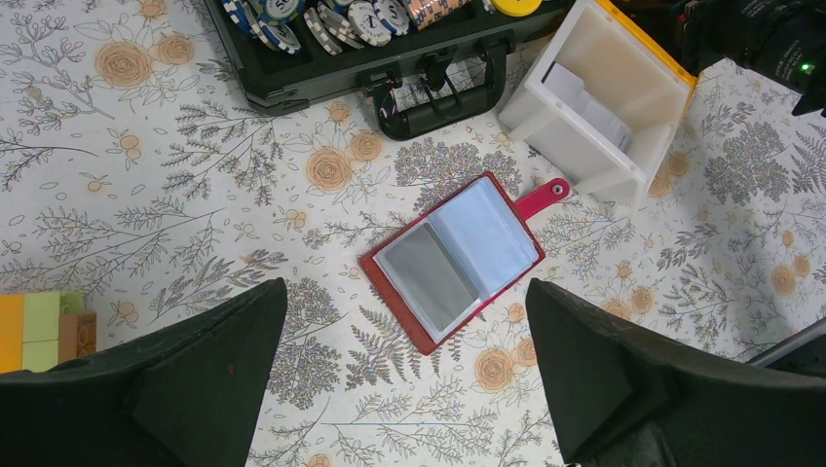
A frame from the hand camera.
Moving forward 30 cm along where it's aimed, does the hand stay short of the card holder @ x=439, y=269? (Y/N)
N
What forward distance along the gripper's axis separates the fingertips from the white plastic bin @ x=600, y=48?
32.5 cm
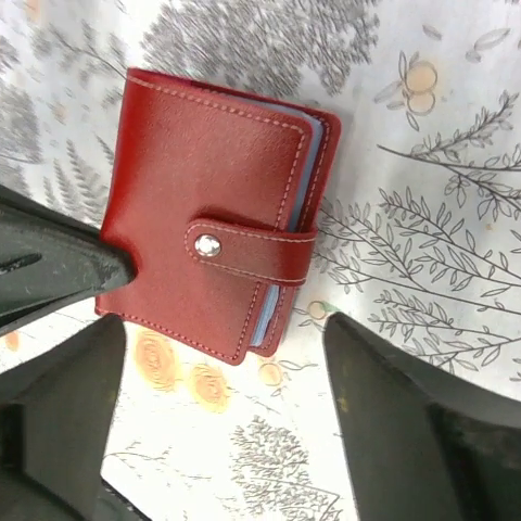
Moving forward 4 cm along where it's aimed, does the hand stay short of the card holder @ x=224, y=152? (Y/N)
Y
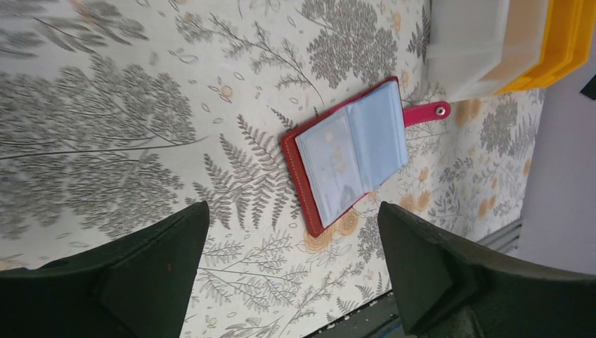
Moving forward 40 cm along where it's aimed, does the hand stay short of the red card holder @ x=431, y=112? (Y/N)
N
